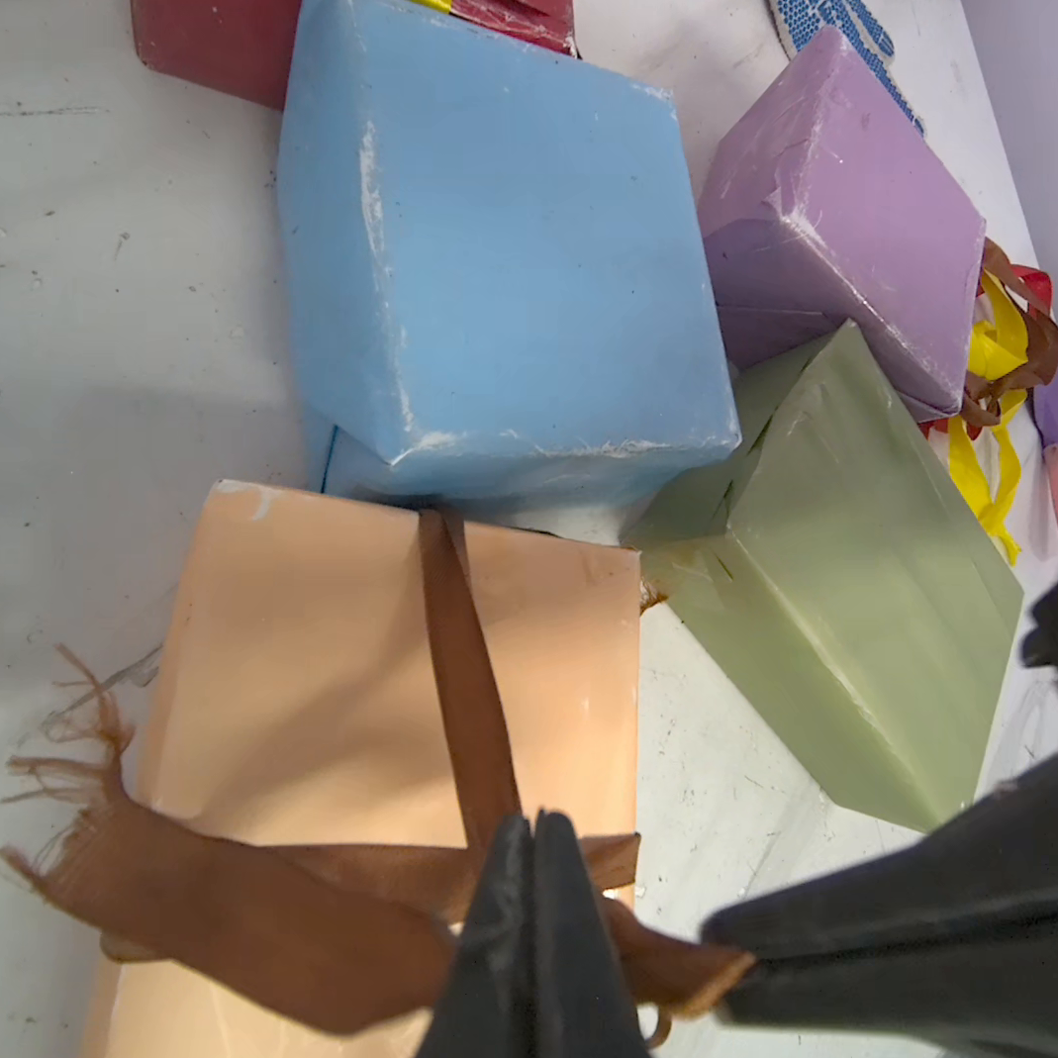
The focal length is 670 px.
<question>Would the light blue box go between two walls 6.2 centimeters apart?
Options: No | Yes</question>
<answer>No</answer>
